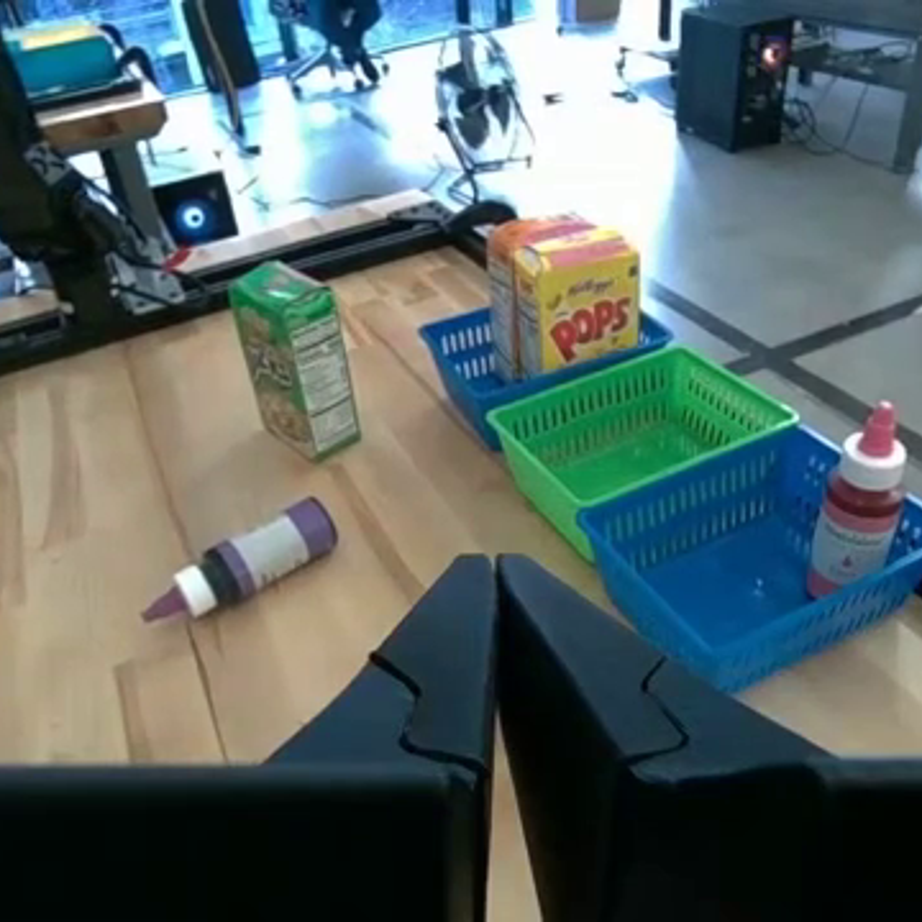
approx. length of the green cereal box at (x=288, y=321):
139 millimeters.
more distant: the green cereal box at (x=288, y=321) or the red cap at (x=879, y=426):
The green cereal box.
